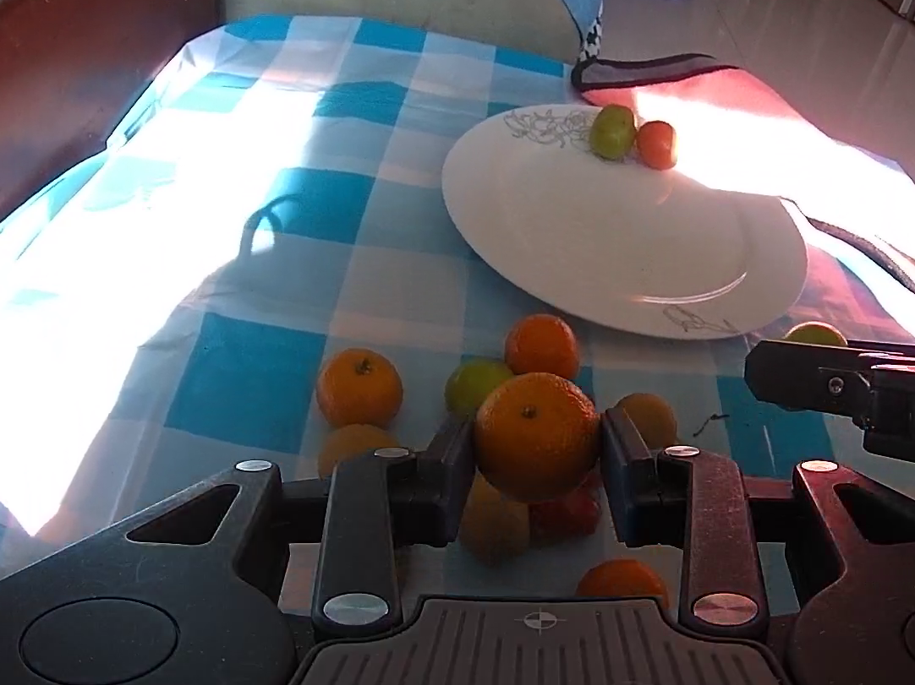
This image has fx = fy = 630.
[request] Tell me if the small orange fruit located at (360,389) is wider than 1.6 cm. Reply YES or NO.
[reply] YES
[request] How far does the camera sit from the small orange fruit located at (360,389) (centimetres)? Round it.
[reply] 21 cm
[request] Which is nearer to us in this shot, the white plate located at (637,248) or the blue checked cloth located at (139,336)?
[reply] the blue checked cloth
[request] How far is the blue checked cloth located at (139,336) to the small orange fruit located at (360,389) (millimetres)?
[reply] 109 mm
